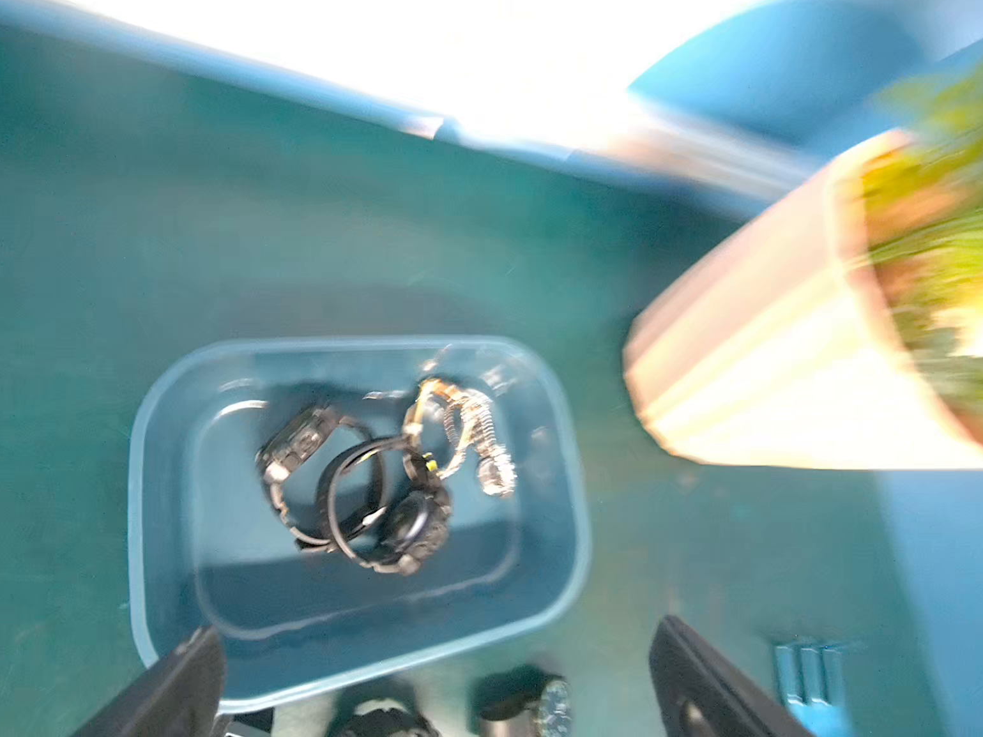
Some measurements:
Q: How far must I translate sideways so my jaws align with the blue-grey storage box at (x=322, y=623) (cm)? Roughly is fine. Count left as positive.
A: 7
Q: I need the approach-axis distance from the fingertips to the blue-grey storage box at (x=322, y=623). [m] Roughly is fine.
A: 0.10
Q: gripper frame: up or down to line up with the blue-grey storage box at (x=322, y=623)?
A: down
